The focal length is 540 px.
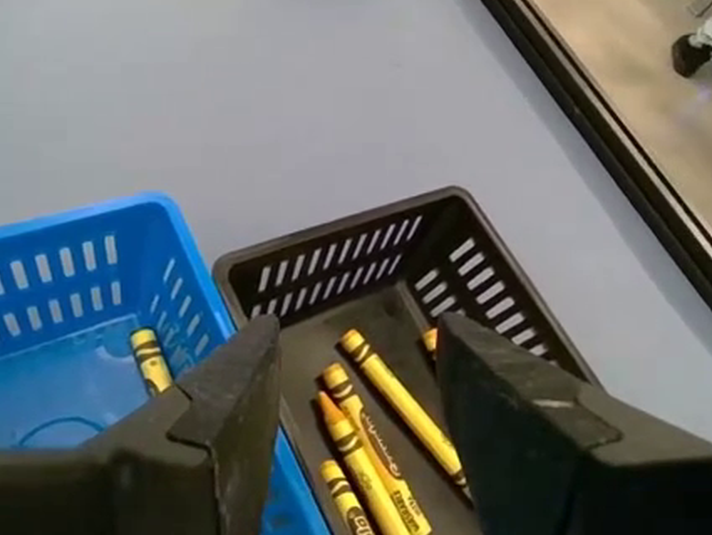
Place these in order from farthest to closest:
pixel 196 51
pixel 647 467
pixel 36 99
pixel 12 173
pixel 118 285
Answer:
pixel 196 51, pixel 36 99, pixel 12 173, pixel 118 285, pixel 647 467

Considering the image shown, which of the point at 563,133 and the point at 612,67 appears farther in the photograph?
the point at 612,67

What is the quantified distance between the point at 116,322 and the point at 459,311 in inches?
5.42

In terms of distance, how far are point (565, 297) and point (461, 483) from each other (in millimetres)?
120

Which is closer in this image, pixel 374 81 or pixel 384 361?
pixel 384 361

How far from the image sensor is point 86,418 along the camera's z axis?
179 millimetres

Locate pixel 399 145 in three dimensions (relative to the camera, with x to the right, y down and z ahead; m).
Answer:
(0.023, -0.067, 0.299)

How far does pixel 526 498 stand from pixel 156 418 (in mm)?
50

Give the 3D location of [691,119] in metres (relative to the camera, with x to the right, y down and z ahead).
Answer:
(1.232, -0.546, 2.111)

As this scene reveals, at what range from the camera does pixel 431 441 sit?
0.213 m

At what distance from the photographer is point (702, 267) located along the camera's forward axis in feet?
1.067

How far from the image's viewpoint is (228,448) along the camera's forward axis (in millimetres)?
66

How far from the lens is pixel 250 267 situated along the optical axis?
6.75 inches

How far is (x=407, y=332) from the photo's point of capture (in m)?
0.240

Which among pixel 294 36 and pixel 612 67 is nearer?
pixel 294 36

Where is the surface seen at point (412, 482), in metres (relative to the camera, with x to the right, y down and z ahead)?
(0.021, 0.081, 0.210)

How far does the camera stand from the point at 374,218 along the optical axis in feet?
0.647

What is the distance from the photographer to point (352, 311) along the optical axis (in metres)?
0.235

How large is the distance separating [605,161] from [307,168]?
20.0cm

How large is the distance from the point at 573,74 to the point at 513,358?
0.341 meters

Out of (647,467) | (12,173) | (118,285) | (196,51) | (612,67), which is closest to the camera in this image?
(647,467)

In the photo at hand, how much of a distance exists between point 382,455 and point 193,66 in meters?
0.209

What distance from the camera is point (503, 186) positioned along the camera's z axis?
1.024 ft
